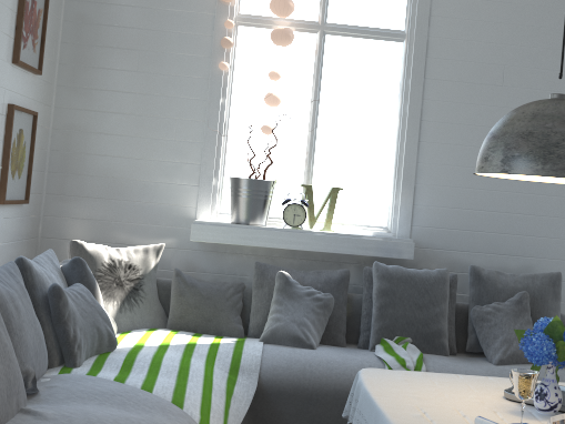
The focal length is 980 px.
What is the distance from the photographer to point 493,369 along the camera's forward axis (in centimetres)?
580

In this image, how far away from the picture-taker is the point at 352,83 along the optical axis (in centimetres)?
688

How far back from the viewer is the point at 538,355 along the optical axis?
3586 mm

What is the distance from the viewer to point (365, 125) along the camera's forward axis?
6.89m

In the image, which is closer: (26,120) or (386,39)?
(26,120)

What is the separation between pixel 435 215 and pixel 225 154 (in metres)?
1.52

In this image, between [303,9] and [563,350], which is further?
[303,9]

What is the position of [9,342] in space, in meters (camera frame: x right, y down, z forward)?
(-1.02, 0.49, 3.84)

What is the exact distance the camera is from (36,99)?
21.0ft

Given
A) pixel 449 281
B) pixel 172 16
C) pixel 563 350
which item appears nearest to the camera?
pixel 563 350

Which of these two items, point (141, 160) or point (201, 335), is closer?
point (201, 335)

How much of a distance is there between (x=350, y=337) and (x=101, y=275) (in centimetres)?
162

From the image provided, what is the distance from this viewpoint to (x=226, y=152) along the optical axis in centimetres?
689

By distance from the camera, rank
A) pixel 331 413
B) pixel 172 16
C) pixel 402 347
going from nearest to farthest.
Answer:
pixel 331 413, pixel 402 347, pixel 172 16

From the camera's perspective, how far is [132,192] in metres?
6.83

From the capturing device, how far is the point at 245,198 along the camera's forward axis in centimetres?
657

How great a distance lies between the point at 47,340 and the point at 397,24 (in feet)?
11.2

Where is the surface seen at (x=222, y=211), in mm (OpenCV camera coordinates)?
(-412, -6, 6898)

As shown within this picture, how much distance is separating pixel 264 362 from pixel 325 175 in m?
1.73

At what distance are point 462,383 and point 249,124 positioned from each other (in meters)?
3.19

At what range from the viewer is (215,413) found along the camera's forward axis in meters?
4.49

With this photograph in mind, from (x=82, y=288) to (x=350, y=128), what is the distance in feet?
8.10

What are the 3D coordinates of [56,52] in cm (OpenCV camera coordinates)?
(-153, -108, 678)
